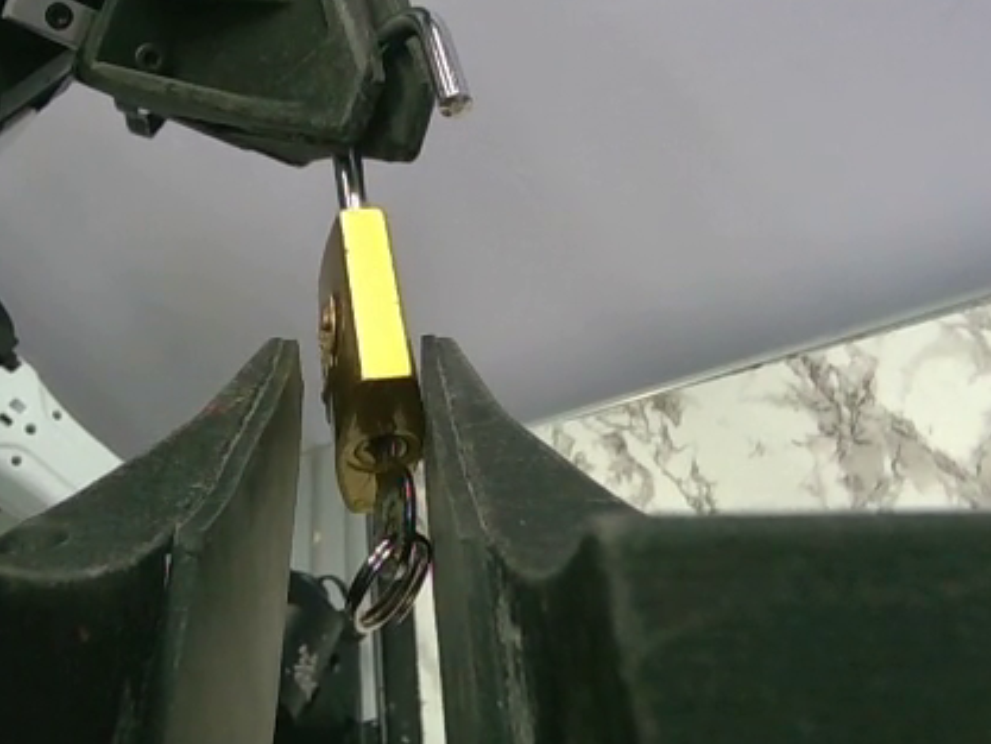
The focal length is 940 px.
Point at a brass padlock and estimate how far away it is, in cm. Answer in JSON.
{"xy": [374, 398], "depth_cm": 12.5}
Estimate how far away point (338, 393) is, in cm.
13.5
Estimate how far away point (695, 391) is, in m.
0.772
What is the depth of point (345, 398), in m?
0.129
